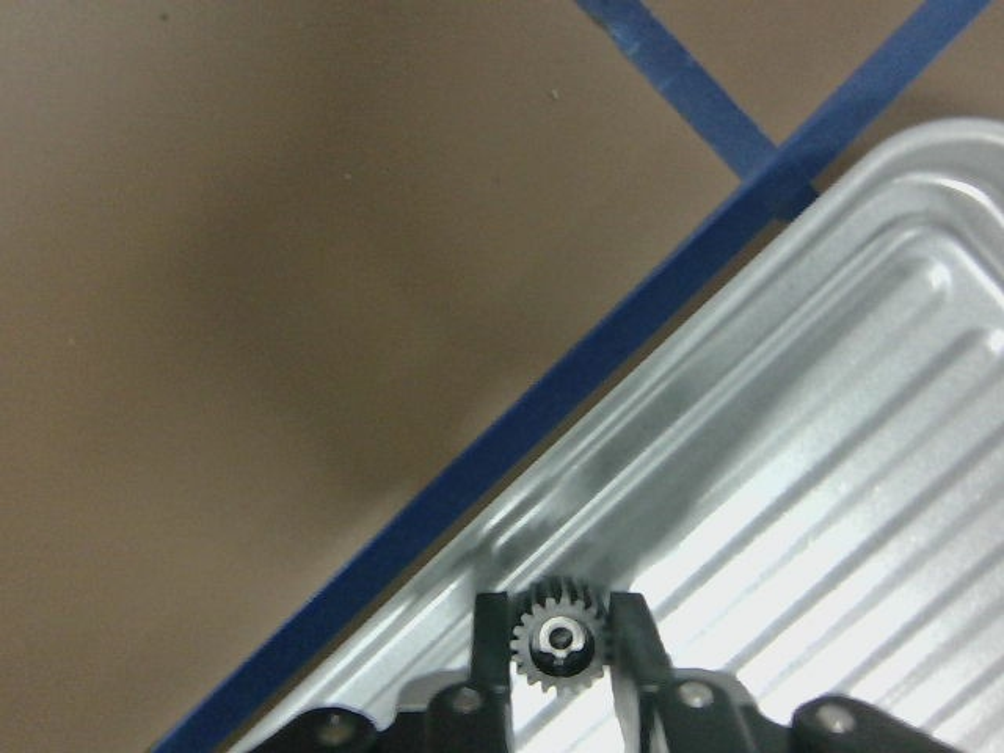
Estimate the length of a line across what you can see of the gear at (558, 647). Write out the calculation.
Physical size ~ 2.3 cm
Endpoints: (558, 578), (558, 691)
Size in pixels = 691 - 578 = 113 px
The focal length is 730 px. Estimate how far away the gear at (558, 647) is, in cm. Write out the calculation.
Depth = focal length * physical size / size in pixels = 730 * 2.3 / 113 = 14.9 cm
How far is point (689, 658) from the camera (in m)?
0.16
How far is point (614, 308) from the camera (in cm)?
15.8
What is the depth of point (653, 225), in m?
0.16
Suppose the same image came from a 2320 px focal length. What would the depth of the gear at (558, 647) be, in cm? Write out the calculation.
Depth = focal length * physical size / size in pixels = 2320 * 2.3 / 113 = 47.2 cm
